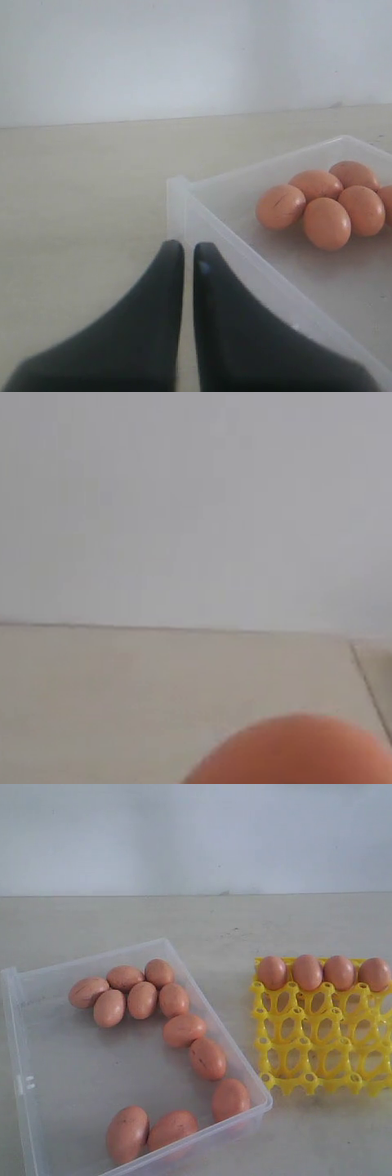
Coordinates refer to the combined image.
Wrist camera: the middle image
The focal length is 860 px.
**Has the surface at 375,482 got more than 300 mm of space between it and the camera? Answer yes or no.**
yes

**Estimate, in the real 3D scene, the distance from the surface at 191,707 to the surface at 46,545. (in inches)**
4.7 in

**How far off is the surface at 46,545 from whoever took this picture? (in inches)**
17.6 in

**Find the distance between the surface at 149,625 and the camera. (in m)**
0.512 m

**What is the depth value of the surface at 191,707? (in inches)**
19.1 in

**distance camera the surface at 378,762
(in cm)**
10.1 cm

